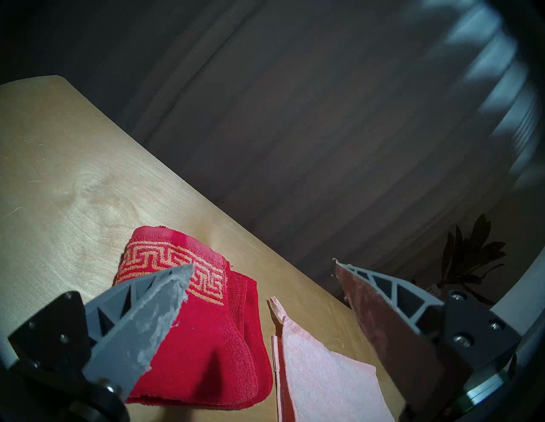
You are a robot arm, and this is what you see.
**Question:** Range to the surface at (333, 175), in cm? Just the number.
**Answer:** 101.6

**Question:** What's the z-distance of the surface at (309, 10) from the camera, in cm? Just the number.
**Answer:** 69.8

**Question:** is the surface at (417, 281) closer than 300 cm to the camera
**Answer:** yes

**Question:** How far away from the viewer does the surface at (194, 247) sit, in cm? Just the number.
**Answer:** 24.4

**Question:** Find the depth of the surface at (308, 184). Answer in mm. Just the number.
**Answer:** 1031

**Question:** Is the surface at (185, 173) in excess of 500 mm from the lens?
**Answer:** yes

